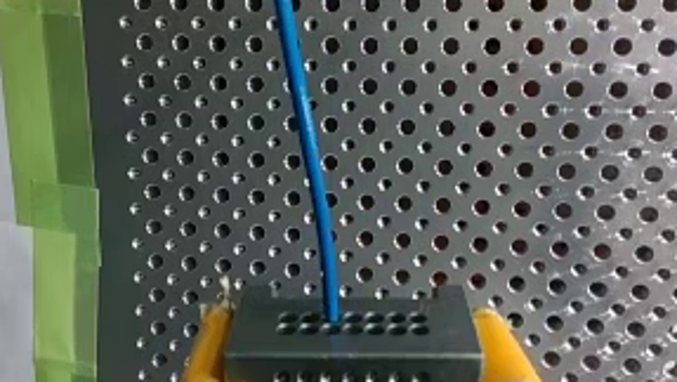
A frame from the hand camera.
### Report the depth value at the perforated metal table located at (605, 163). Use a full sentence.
From the lens, the perforated metal table located at (605, 163) is about 35.2 cm away.

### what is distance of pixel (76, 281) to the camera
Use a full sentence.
From the look of it, pixel (76, 281) is 41.3 cm from the camera.

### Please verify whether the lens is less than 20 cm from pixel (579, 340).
no

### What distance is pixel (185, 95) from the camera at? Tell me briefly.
Along the camera's viewing axis, pixel (185, 95) is 38.3 cm out.

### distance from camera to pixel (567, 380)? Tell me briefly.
The range from the camera to pixel (567, 380) is 37.6 cm.

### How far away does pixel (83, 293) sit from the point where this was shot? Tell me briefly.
Looking through the camera, pixel (83, 293) is about 41.4 cm away.

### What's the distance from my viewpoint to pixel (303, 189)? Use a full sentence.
From the viewpoint of this photo, pixel (303, 189) is 38.0 cm away.

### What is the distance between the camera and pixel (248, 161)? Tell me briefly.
The z-distance from the camera to pixel (248, 161) is 38.3 cm.

